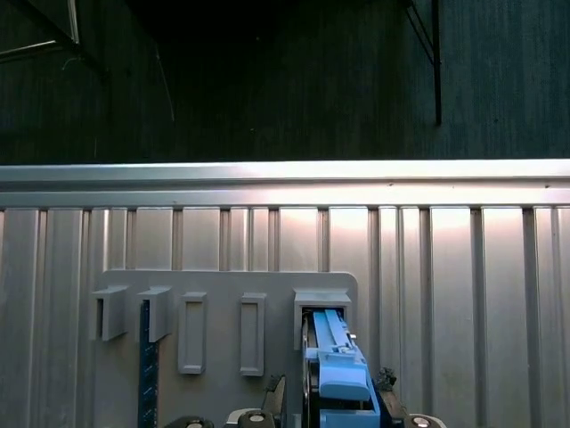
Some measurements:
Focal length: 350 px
In terms of distance from the camera, does point 388,153 exceed point 83,212? yep
Work out how far point 337,201 is from point 83,212. I need it in m. No need to be exact. Digits only. 0.20
please estimate depth for point 368,100
I need it in m. No need to be exact. Digits only. 1.04
For this image, determine the depth of point 212,283. I need it in m. No need to be exact. Digits only. 0.26
Which has the larger distance to the camera, point 492,95 or point 337,201? point 492,95
Would you say point 486,102 lies more than 2 m from where the camera is? nope
Judging from the image, how far is point 368,100 from point 212,283 (m)? No need to be exact. Digits only. 0.93
